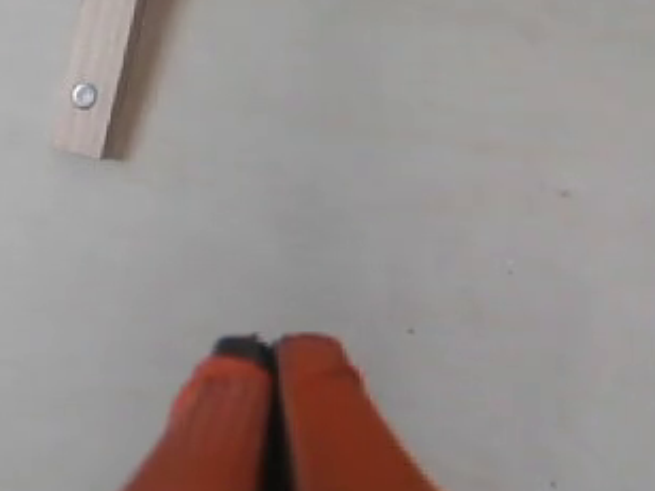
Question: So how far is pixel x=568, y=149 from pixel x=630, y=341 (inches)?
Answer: 2 inches.

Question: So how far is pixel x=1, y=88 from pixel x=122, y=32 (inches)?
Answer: 2 inches.

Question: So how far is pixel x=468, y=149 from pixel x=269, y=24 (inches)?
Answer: 3 inches.

